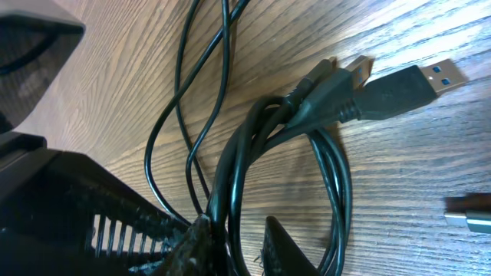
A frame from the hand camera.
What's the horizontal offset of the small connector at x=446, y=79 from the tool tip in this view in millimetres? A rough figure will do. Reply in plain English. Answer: Just about 83 mm to the right.
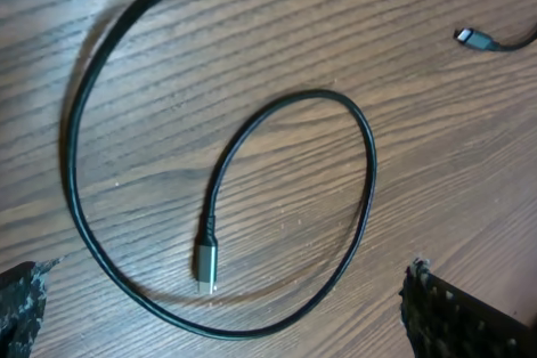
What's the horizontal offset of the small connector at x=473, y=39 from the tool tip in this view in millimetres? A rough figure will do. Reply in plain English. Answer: Just about 173 mm to the right.
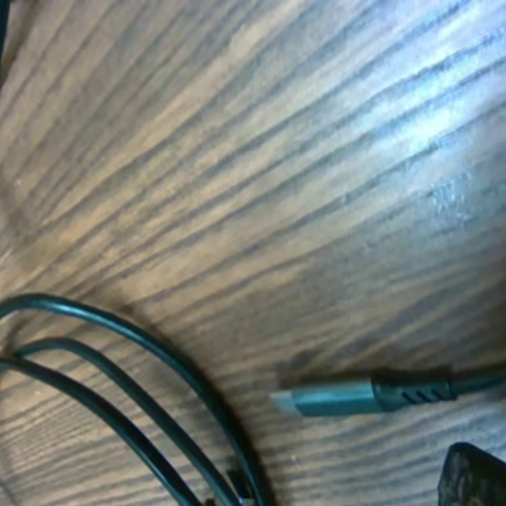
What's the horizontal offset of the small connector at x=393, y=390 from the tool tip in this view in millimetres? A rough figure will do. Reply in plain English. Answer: Just about 45 mm to the right.
